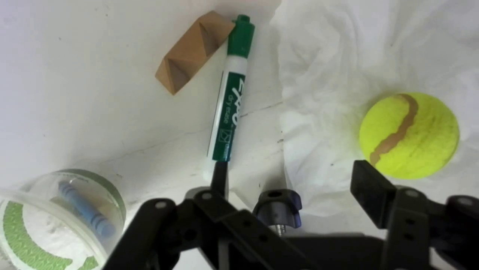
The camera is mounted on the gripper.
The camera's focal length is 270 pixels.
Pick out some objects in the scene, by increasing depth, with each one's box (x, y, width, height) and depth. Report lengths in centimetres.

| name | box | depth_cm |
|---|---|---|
| blue crayon | [58, 181, 58, 57] | 14.6 |
| clear plastic cup | [0, 168, 126, 102] | 16.6 |
| yellow tennis ball | [359, 93, 100, 86] | 17.5 |
| brown wooden block | [155, 11, 80, 84] | 18.4 |
| white paper towel | [271, 0, 208, 216] | 20.6 |

